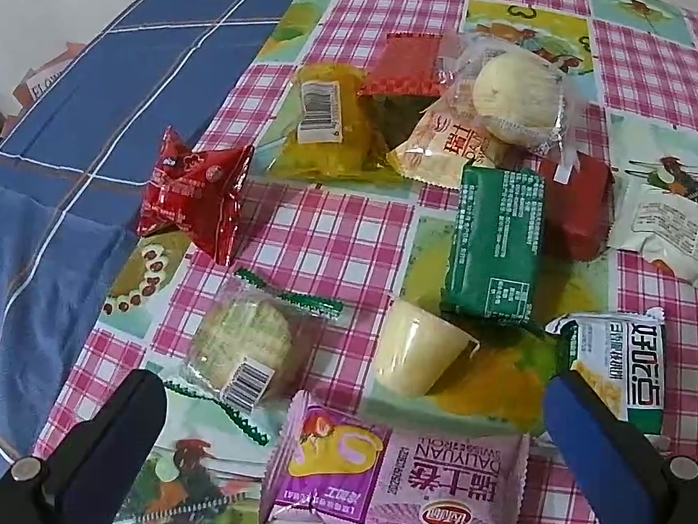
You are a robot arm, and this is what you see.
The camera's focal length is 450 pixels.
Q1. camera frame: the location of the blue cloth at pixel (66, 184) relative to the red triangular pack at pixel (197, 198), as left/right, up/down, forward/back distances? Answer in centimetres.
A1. left by 15.3, then up by 2.6, then forward by 8.0

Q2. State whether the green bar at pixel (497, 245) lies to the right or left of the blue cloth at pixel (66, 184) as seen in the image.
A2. right

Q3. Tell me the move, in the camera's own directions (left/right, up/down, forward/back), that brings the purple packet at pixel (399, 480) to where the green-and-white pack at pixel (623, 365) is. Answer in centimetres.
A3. right by 10.2, then up by 3.3, then forward by 1.9

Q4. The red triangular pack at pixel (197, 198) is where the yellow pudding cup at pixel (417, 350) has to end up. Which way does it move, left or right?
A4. left

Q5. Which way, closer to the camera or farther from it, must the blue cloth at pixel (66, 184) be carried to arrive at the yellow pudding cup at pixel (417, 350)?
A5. closer

